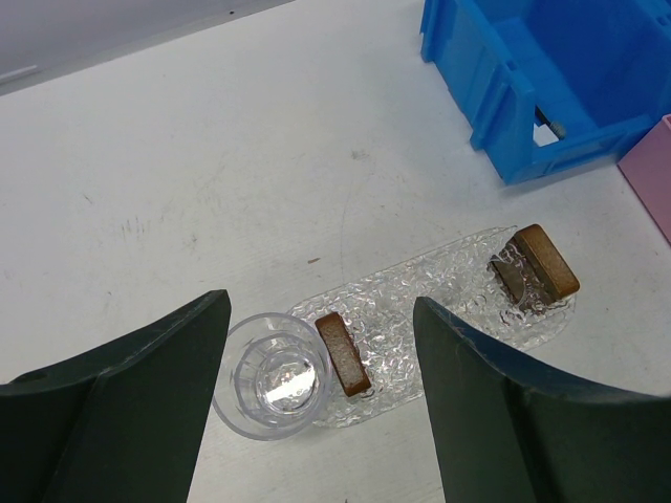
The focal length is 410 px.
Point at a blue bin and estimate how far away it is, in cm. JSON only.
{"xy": [579, 68], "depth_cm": 44.0}
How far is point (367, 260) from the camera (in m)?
0.399
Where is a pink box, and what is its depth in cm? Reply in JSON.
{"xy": [646, 165], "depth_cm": 38.9}
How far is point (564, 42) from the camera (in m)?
0.448
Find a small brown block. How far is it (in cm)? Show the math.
Pixel: (346, 358)
Endpoints: (327, 316), (359, 392)
Size in pixels = √((359 - 327)² + (392 - 316)²) = 82 px
Real size ≈ 5.6 cm
Distance from the camera = focal length × real size / size in pixels = 410 × 5.6 / 82 = 28.0 cm
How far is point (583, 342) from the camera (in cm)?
36.2
